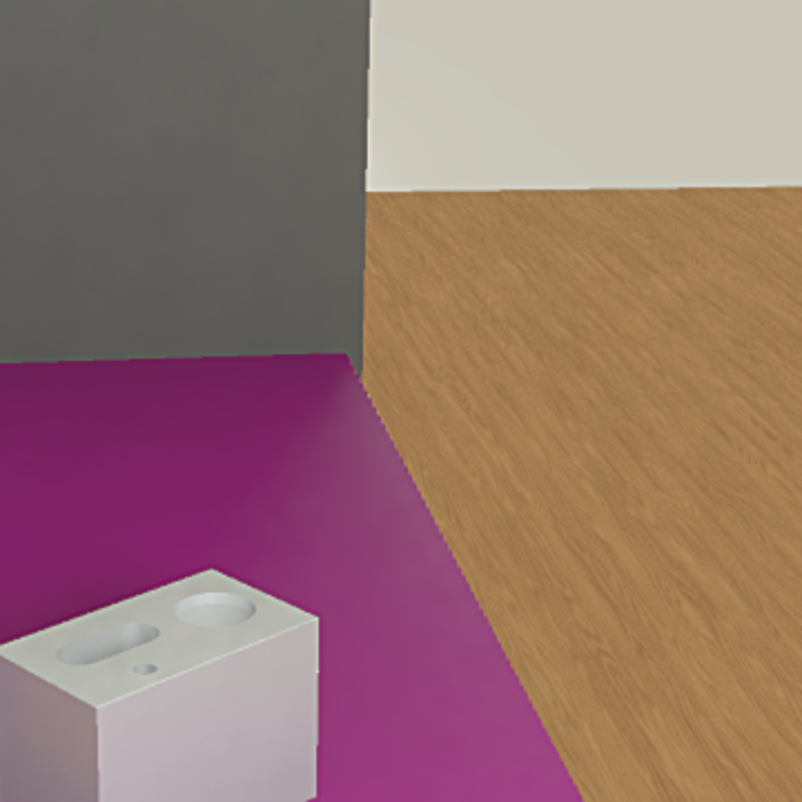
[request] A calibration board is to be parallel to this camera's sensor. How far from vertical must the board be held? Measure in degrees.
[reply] 19 degrees
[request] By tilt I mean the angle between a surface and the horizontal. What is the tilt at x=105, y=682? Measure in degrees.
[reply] 0 degrees
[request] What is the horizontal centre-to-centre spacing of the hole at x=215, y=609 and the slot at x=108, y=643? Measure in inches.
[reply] 1.8 inches
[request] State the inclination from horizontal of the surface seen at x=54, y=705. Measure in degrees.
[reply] 90 degrees
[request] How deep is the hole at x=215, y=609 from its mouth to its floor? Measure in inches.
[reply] 0.2 inches
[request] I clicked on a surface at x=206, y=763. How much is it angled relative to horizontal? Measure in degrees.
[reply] 90 degrees
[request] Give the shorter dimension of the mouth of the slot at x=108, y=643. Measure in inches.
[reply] 0.7 inches
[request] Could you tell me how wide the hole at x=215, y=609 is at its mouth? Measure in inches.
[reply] 1.2 inches
